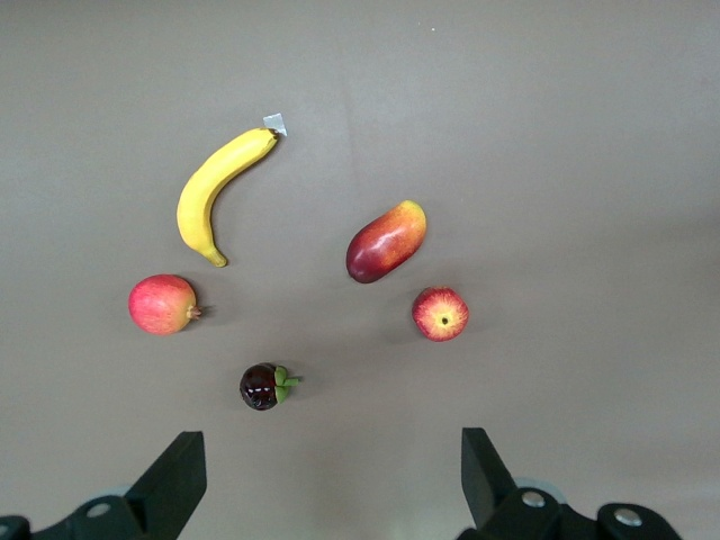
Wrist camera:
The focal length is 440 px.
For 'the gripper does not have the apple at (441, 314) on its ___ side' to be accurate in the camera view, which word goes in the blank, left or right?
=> Left
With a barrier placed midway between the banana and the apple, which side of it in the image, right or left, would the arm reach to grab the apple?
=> Right
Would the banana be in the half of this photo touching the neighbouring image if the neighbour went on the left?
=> Yes
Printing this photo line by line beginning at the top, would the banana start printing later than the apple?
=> No
